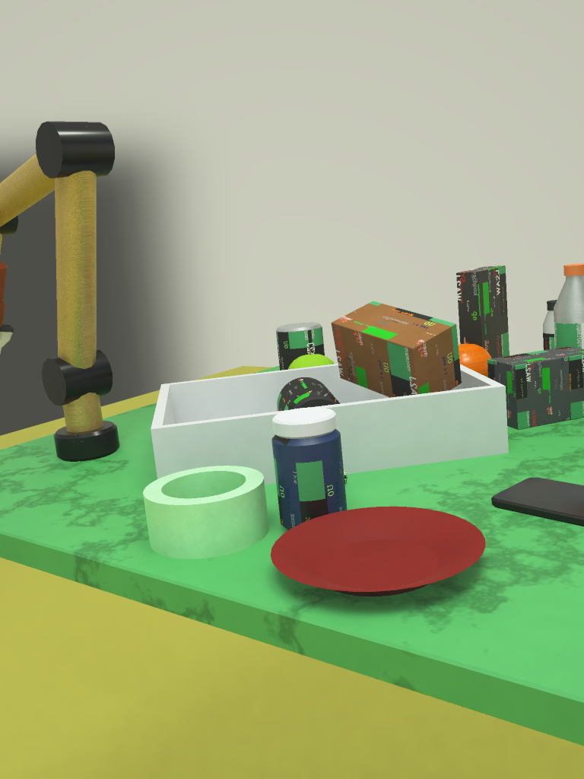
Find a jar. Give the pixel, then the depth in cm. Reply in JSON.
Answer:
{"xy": [308, 465], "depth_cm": 68.8}

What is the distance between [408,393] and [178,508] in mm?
339

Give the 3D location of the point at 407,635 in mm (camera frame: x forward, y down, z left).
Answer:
(522, 159, -75)

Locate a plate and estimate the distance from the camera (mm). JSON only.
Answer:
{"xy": [378, 550], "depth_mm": 650}

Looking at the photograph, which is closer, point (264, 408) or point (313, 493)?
point (313, 493)

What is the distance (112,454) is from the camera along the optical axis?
1045 millimetres

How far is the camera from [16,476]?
987mm

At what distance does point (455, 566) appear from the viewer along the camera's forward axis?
585mm

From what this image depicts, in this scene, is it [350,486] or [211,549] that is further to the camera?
[350,486]

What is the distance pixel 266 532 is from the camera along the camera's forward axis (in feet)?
2.354

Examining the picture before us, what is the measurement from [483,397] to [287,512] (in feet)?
0.930

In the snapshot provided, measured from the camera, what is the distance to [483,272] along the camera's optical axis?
1217 millimetres

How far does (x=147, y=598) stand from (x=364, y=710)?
1522 millimetres

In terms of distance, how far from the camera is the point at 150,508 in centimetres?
69.5

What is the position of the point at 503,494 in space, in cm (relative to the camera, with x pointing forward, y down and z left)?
(73.5, 9.6, -19.2)

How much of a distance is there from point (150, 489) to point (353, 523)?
184mm

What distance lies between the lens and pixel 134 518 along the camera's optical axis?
79.5 cm

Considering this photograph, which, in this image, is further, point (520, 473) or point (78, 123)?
point (78, 123)

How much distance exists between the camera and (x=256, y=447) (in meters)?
0.851
